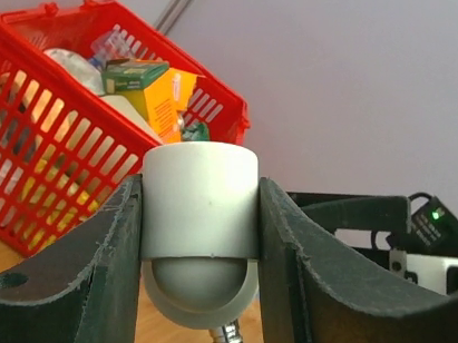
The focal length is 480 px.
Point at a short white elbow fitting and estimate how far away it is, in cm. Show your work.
Position in the image: (200, 174)
Opposite edges: (199, 141), (199, 329)
Span in pixels = 329 − 141 = 188 px
Physical span ≈ 5.3 cm
Depth = focal length × physical span / span in pixels = 480 × 5.3 / 188 = 13.5 cm
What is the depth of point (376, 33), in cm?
85.3
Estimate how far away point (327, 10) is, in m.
0.90
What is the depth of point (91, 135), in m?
0.51
